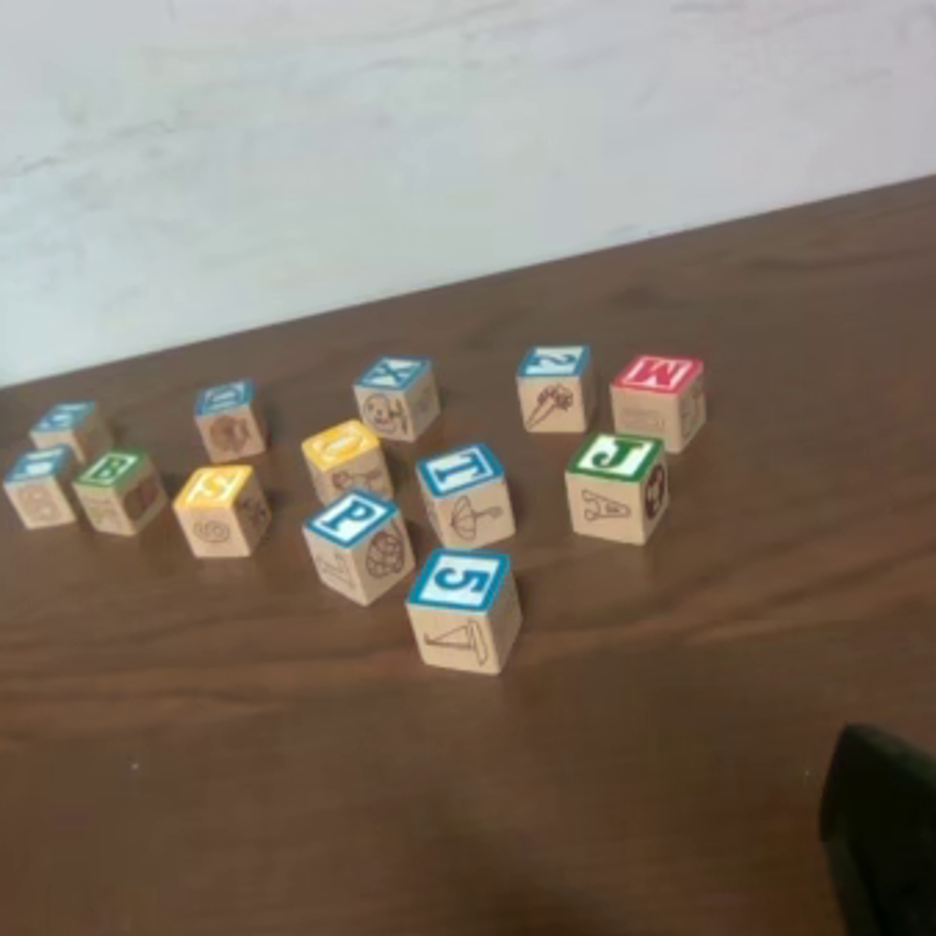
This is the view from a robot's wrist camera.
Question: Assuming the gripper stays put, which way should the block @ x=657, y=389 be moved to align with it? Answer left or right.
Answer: left

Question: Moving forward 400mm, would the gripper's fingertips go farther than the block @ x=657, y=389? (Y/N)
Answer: Y

